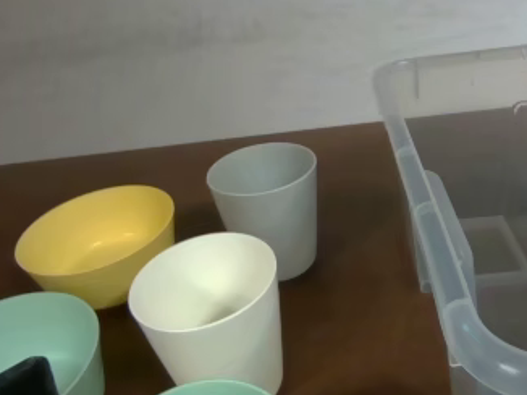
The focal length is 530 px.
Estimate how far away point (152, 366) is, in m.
0.332
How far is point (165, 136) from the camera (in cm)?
63.4
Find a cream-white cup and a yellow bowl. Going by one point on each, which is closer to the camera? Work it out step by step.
Cream-white cup: at (204, 290), depth ≈ 30.9 cm
Yellow bowl: at (84, 246), depth ≈ 44.5 cm
Comparison: 30.9 < 44.5
Answer: cream-white cup
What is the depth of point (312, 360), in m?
0.320
